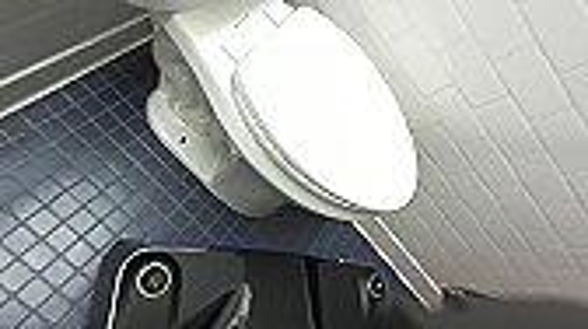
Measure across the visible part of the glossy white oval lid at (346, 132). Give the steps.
True size: about 42.1 cm
Edge pixels: (267, 40), (406, 202)
Size in pixels = sqrt((406 - 267)^2 + (202 - 40)^2) = 213 px
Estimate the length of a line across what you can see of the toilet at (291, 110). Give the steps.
True size: about 63.4 cm
Edge pixels: (148, 110), (397, 110)
Size in pixels = 397 - 148 = 249 px
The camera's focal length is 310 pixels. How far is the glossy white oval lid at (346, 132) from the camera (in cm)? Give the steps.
Depth = focal length * true size / size in pixels = 310 * 42.1 / 213 = 61.3 cm
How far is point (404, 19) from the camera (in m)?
0.659
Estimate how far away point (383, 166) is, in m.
0.634
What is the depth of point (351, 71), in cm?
65.8
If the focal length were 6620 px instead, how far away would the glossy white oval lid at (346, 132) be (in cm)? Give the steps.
Depth = focal length * true size / size in pixels = 6620 * 42.1 / 213 = 1308.5 cm
